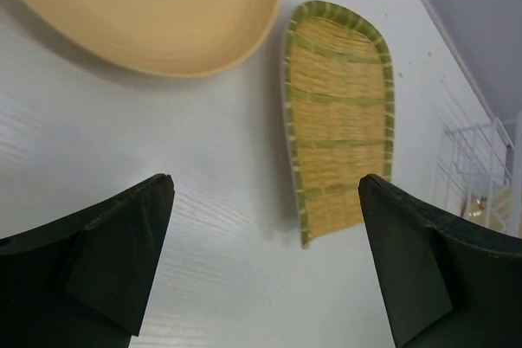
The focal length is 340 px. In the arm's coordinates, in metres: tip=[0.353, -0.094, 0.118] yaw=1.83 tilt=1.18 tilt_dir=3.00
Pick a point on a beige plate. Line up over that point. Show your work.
Beige plate: at (162, 3)
Going straight down, the gripper lands at: (162, 184)
Gap right in the image ~ -0.011 m
Gap up in the image ~ 0.120 m
Image right, in the arm's axes = (cos(yaw), sin(yaw)) = (cos(1.83), sin(1.83)) = (-0.256, 0.967)
Image up, in the arm's axes = (-sin(yaw), cos(yaw)) = (-0.967, -0.256)
Move = gap right * image right + gap up * image up = -0.011 * (-0.256, 0.967) + 0.120 * (-0.967, -0.256) = (-0.113, -0.041) m
Target = tip + move = (0.353, -0.094) + (-0.113, -0.041) = (0.240, -0.135) m
Distance to move = sqrt((-0.113)**2 + (-0.041)**2) = 0.120 m
Lined up before the move (within 0.02 m)? 0.120 >= 0.02, so no
